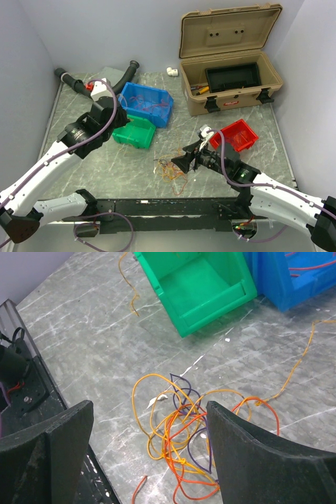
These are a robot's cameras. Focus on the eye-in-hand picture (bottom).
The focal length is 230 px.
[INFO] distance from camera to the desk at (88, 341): 431 mm.
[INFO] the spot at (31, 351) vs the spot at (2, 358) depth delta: 88 mm.
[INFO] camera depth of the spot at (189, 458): 282 mm.
